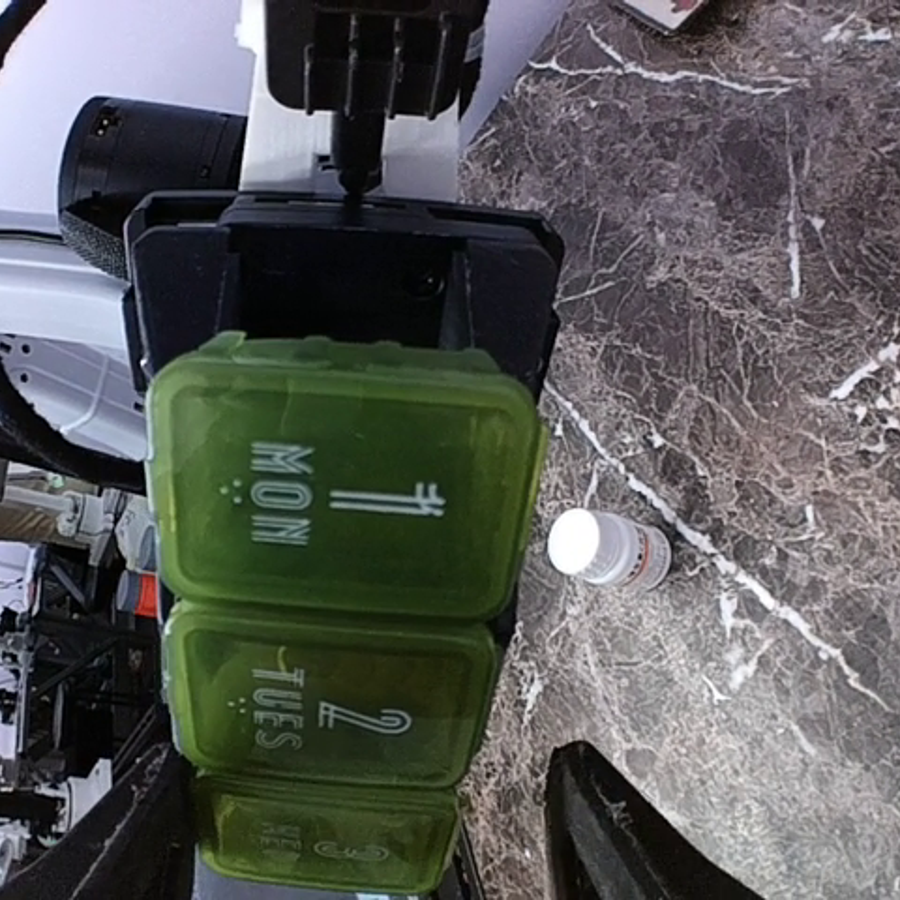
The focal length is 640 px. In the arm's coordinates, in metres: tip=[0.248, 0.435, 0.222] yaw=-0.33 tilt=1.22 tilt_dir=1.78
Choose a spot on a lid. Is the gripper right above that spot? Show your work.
Lid: at (276, 694)
Spot straight below the gripper: (370, 777)
Gap right in the picture ~ 0.014 m (as if seen from straight overhead; perspective puts the point's pixel left of the landing spot)
Gap up in the picture ~ 0.011 m
Picture right, in the arm's axes = (cos(yaw), sin(yaw)) = (cos(-0.33), sin(-0.33)) = (0.946, -0.324)
Picture up, in the arm's axes = (-sin(yaw), cos(yaw)) = (0.324, 0.946)
Move = gap right * picture right + gap up * picture up = 0.014 * (0.946, -0.324) + 0.011 * (0.324, 0.946) = (0.017, 0.006) m
New position = tip + move = (0.248, 0.435) + (0.017, 0.006) = (0.265, 0.441) m
Length of the move = sqrt(0.017**2 + 0.006**2) = 0.018 m
Lined up (within 0.02 m)? 0.018 < 0.02, so yes
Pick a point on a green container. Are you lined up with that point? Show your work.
Green container: at (330, 477)
Spot straight below the gripper: (370, 777)
Gap right in the picture ~ 0.035 m (as if seen from straight overhead; perspective puts the point's pixel left of the landing spot)
Gap up in the picture ~ 0.031 m
Picture right, in the arm's axes = (cos(yaw), sin(yaw)) = (cos(-0.33), sin(-0.33)) = (0.946, -0.324)
Picture up, in the arm's axes = (-sin(yaw), cos(yaw)) = (0.324, 0.946)
Move = gap right * picture right + gap up * picture up = 0.035 * (0.946, -0.324) + 0.031 * (0.324, 0.946) = (0.043, 0.018) m
New position = tip + move = (0.248, 0.435) + (0.043, 0.018) = (0.291, 0.453) m
Length of the move = sqrt(0.043**2 + 0.018**2) = 0.047 m
Lined up (within 0.02 m)? 0.047 >= 0.02, so no
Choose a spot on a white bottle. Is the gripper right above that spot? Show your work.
White bottle: at (600, 548)
Spot straight below the gripper: (370, 777)
Gap right in the picture ~ -0.055 m (as if seen from straight overhead; perspective puts the point's pixel right of the landing spot)
Gap up in the picture ~ 0.086 m
Picture right, in the arm's axes = (cos(yaw), sin(yaw)) = (cos(-0.33), sin(-0.33)) = (0.946, -0.324)
Picture up, in the arm's axes = (-sin(yaw), cos(yaw)) = (0.324, 0.946)
Move = gap right * picture right + gap up * picture up = -0.055 * (0.946, -0.324) + 0.086 * (0.324, 0.946) = (-0.024, 0.099) m
New position = tip + move = (0.248, 0.435) + (-0.024, 0.099) = (0.224, 0.534) m
Length of the move = sqrt((-0.024)**2 + 0.099**2) = 0.102 m
Lined up (within 0.02 m)? 0.102 >= 0.02, so no
